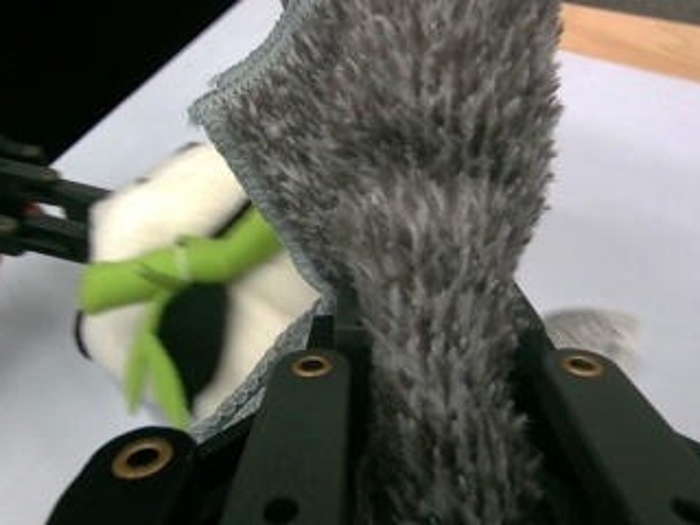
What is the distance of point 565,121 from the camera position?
0.291 meters

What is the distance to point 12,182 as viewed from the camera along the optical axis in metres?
0.258

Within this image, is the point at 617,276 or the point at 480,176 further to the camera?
the point at 617,276

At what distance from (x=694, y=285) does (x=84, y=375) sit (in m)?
0.365

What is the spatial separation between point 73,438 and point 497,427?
316 millimetres

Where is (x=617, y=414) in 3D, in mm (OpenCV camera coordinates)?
(36, 20, 61)

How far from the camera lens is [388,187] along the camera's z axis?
0.271 feet

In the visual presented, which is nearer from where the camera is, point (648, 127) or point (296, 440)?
point (296, 440)

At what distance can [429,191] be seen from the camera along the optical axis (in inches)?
3.13

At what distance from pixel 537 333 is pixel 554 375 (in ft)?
0.041

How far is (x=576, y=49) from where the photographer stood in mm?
341

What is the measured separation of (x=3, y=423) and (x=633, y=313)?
394mm

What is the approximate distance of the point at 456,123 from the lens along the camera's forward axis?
7.9cm

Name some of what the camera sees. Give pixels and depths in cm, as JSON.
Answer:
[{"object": "blurred panda", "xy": [180, 285], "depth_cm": 18.9}, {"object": "grey cloth", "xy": [432, 219], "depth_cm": 7.8}]

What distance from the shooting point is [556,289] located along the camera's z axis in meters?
0.241

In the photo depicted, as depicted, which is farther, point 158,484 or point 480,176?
point 480,176

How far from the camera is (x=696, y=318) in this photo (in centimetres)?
21.0

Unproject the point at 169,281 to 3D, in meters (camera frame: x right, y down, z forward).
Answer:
(-0.069, 0.007, 0.188)
